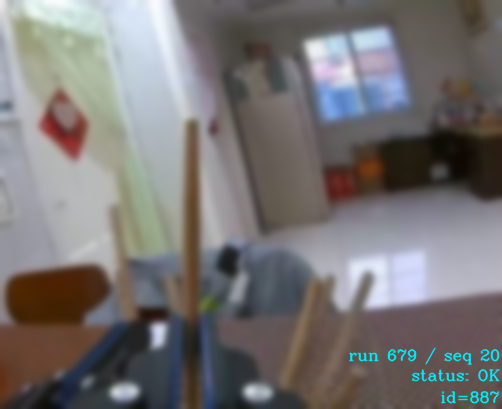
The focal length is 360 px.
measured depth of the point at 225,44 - 3.9 m.
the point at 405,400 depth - 0.3 m.
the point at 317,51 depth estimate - 4.2 m.
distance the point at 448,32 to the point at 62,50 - 4.3 m.
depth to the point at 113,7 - 2.0 m.
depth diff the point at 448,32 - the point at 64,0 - 2.1 m.
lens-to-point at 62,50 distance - 1.5 m.
